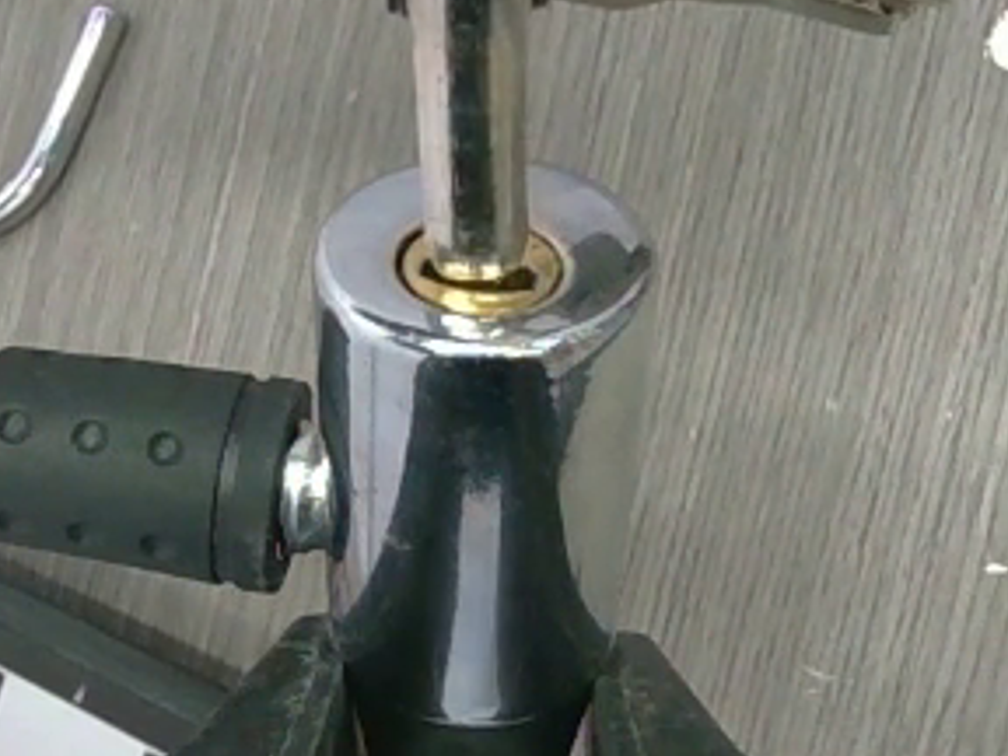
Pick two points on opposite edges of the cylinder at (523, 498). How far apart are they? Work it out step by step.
Physical size ~ 2.2 cm
Opposite edges: (337, 498), (631, 498)
Size in pixels = 631 - 337 = 294 px
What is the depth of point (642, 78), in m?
0.266
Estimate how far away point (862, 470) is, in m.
0.243
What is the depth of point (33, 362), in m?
0.121
